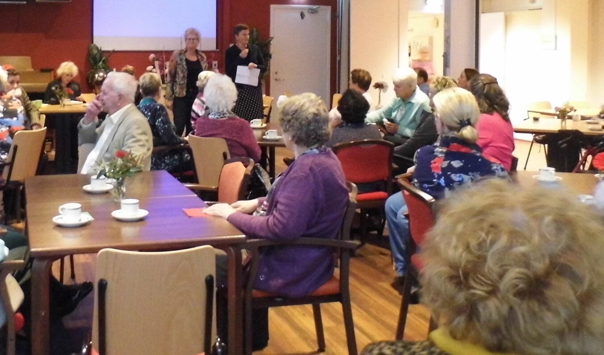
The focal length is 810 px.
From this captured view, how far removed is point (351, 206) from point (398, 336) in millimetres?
884

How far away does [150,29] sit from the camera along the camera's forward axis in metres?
12.5

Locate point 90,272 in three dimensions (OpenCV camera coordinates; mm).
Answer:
(-1471, 658, 5653)

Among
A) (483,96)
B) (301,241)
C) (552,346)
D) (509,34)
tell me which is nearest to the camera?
(552,346)

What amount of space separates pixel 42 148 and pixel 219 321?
137 inches

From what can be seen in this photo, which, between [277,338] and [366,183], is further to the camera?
[366,183]

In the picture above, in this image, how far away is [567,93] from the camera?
46.1 feet

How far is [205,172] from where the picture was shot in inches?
227

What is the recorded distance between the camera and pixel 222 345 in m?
3.02

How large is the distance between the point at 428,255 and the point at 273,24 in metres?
12.2

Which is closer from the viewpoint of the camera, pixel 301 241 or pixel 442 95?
pixel 301 241

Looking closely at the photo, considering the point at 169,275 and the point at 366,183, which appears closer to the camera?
the point at 169,275

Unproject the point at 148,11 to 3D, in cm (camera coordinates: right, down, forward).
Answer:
(-237, -257, 1249)

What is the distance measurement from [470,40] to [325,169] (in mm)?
7361

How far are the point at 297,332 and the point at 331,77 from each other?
954 cm

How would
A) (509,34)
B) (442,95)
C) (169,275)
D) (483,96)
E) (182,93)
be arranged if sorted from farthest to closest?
1. (509,34)
2. (182,93)
3. (483,96)
4. (442,95)
5. (169,275)

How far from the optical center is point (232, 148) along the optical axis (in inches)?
229

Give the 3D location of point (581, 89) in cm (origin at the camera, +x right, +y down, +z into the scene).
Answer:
(486, -153, 1419)

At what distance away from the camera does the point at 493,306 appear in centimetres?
123

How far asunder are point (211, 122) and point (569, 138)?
12.8 feet

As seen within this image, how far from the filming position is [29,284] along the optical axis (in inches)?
141

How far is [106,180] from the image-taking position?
4249 mm

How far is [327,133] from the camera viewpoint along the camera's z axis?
3.62 m
